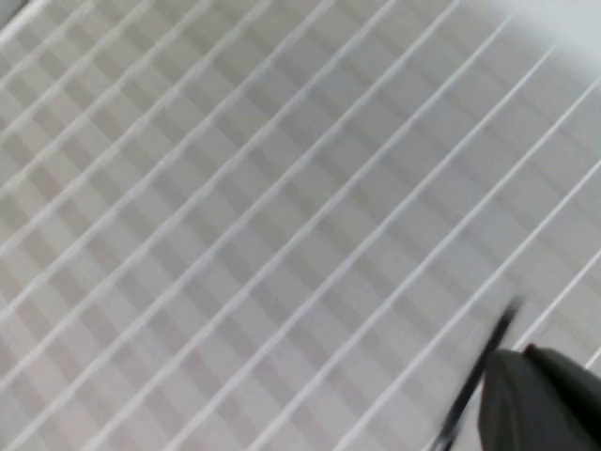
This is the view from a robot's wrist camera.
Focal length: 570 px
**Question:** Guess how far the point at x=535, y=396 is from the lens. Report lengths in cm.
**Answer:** 9.3

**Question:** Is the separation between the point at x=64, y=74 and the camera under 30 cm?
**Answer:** No.

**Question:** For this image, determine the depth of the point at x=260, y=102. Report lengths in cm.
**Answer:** 53.3

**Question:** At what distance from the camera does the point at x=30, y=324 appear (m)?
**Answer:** 0.490

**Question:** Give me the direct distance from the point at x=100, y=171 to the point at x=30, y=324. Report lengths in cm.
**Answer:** 14.8

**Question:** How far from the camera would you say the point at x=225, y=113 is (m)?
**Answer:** 0.535

